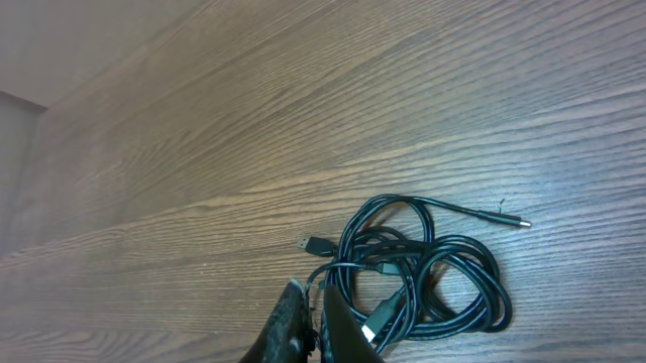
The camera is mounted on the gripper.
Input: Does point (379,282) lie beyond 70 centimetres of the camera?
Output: No.
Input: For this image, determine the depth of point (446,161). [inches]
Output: 11.2 inches.
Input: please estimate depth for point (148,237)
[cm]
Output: 48.2 centimetres.
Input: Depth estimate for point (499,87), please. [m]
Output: 0.279 metres.
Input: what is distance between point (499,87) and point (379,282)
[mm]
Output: 199 millimetres.
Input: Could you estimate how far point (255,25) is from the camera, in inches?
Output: 18.9 inches.
